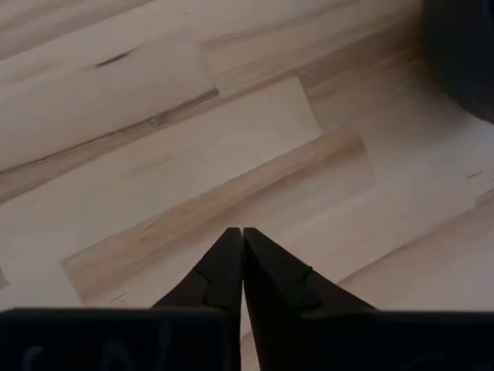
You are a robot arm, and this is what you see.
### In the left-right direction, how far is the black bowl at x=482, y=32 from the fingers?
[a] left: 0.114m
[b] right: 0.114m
b

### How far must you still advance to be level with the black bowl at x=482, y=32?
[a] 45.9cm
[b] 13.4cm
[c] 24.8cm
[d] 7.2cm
d

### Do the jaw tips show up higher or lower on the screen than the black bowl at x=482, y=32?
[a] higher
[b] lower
b

